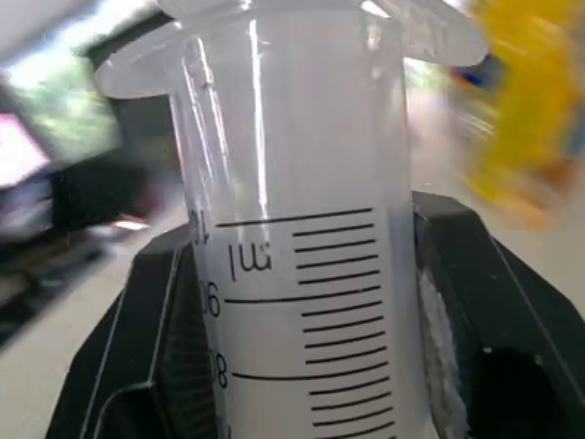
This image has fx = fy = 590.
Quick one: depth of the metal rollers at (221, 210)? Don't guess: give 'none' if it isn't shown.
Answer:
none
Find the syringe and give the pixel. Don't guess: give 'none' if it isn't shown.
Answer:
(302, 327)
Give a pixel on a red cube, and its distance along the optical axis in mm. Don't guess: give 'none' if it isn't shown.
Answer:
none
